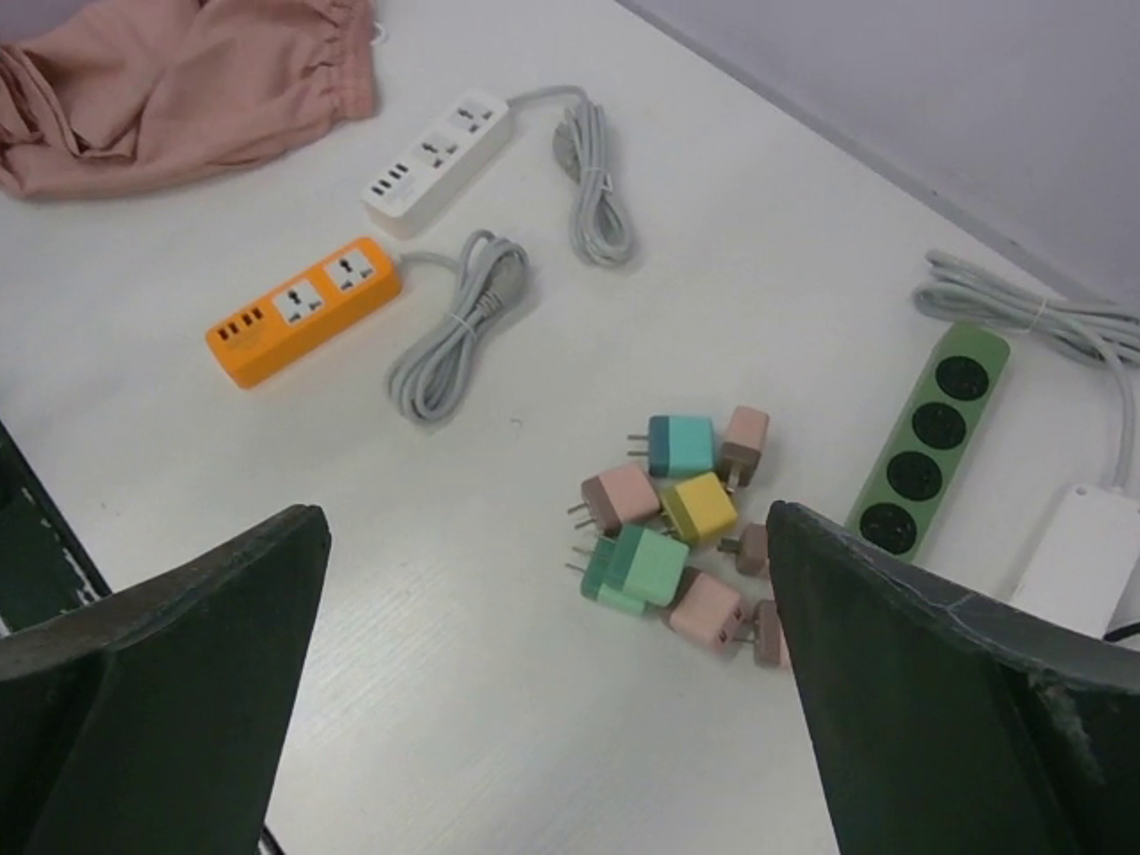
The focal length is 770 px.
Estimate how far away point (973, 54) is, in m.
0.569
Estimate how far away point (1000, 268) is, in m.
0.631
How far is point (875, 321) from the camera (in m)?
0.616
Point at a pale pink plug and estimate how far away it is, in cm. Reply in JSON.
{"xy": [708, 618], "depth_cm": 49.0}
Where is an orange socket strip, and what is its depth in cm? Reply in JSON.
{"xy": [346, 285], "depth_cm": 62.6}
